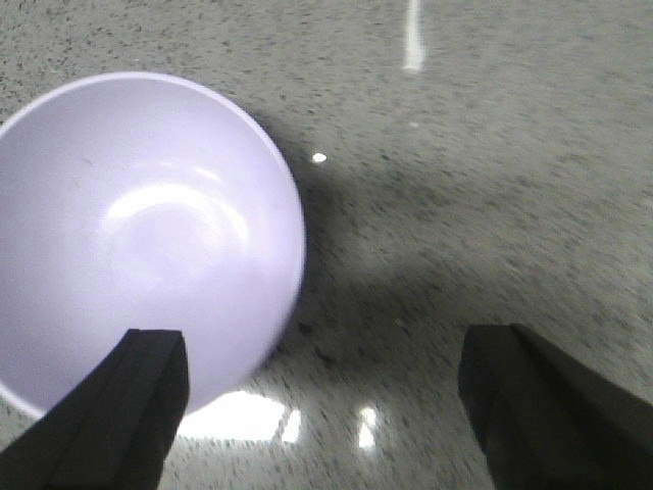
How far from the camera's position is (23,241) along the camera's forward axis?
209 millimetres

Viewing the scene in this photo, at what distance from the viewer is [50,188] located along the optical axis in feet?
0.71

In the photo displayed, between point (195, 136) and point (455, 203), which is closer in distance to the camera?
point (195, 136)

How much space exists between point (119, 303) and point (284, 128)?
113mm

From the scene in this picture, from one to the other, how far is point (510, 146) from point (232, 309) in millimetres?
157

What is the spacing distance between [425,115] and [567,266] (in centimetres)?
10.1

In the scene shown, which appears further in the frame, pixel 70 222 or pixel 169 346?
pixel 70 222

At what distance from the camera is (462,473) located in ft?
0.75

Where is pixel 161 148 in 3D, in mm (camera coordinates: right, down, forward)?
(-74, -36, 226)

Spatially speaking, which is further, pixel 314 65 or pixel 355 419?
pixel 314 65

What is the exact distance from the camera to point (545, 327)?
23.9 centimetres

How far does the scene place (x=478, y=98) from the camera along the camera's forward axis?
258mm

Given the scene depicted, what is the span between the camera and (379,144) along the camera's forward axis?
253 millimetres

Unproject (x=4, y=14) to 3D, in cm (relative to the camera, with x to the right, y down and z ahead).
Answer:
(-16.7, -11.1, 26.2)

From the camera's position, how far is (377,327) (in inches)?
9.40

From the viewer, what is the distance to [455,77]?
260 millimetres

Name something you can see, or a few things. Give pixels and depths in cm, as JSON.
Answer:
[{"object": "bowl", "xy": [132, 226], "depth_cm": 23.0}]

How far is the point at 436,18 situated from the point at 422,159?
0.08 meters
